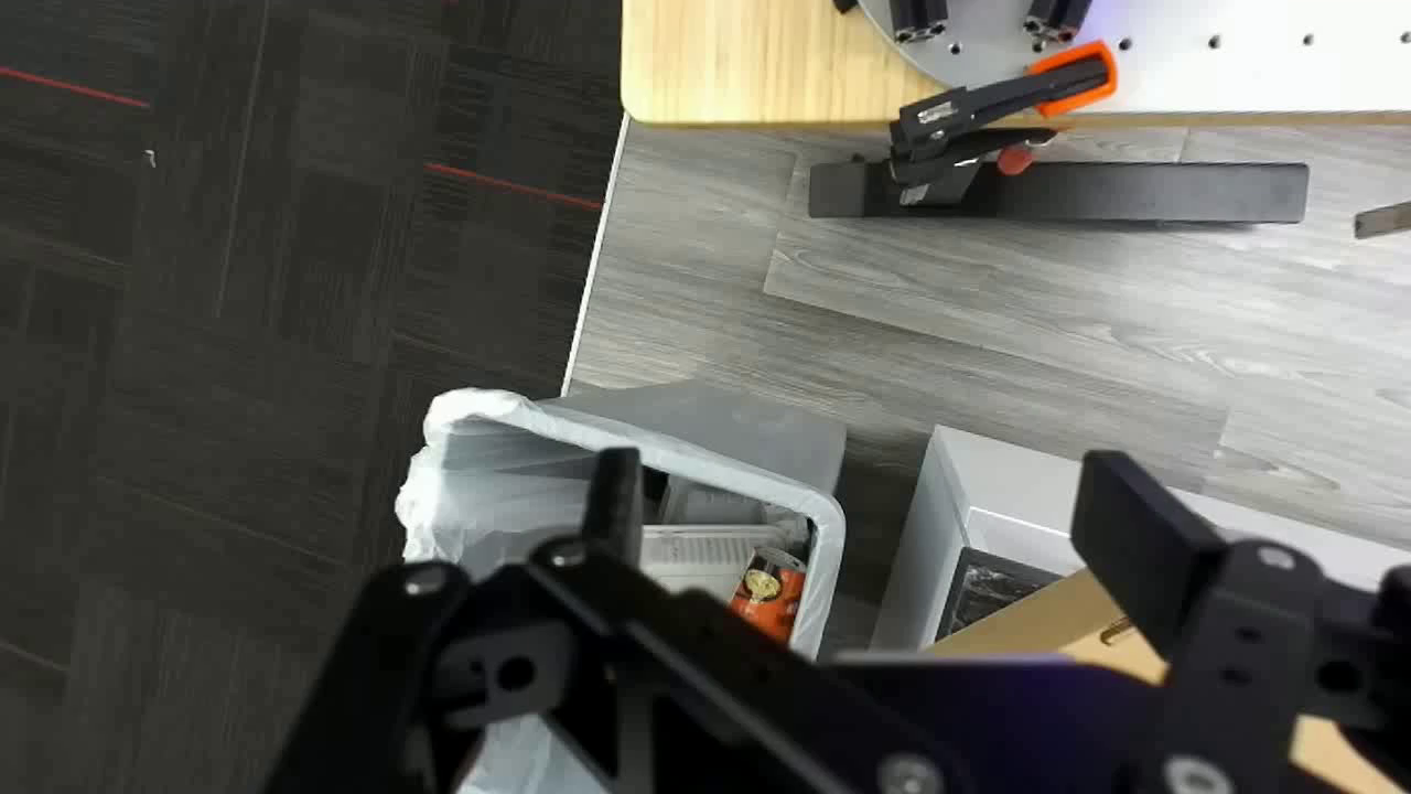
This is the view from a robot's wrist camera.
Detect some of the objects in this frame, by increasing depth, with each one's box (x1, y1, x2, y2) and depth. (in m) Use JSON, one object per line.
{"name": "brown cardboard piece", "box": [928, 569, 1401, 794], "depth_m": 0.402}
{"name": "white box", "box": [872, 426, 1411, 650], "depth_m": 0.726}
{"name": "white trash bag", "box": [395, 388, 844, 794], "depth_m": 0.790}
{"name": "orange soda can", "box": [730, 547, 806, 643], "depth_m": 0.975}

